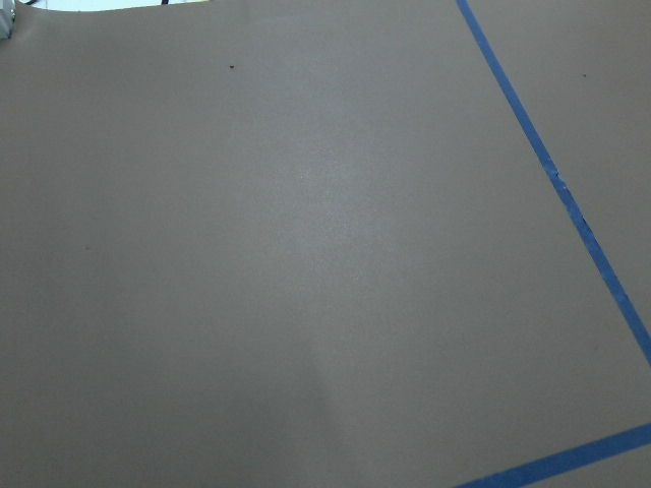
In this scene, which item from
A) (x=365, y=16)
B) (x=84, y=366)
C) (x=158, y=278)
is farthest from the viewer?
(x=365, y=16)

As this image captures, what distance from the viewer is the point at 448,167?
0.343 metres

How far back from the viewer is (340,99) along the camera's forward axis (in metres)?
0.363

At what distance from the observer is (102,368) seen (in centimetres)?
25.8

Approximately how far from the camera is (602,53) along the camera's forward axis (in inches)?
16.37

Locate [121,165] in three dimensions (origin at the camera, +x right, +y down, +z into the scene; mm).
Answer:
(-139, -52, 318)

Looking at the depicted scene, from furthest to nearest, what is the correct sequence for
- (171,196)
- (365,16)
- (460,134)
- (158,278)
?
1. (365,16)
2. (460,134)
3. (171,196)
4. (158,278)

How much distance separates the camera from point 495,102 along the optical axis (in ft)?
1.237

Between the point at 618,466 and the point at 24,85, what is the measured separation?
457 millimetres

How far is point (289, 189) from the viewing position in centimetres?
32.2

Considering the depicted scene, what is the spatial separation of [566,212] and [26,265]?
0.355 metres

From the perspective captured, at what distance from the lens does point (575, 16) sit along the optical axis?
43.6cm

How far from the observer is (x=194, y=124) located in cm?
33.9

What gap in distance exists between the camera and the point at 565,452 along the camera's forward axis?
0.856ft

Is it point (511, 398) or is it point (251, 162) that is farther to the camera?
point (251, 162)

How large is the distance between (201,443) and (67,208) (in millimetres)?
170

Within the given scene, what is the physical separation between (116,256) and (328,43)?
0.239 m

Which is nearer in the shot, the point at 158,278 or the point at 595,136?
the point at 158,278

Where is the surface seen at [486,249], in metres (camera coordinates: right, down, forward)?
(0.107, 0.005, 0.315)

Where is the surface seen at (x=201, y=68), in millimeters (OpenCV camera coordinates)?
(-96, -135, 364)

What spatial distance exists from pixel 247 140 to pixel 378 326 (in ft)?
0.530

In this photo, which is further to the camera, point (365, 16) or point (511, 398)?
point (365, 16)

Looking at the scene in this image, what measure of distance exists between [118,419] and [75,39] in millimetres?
290
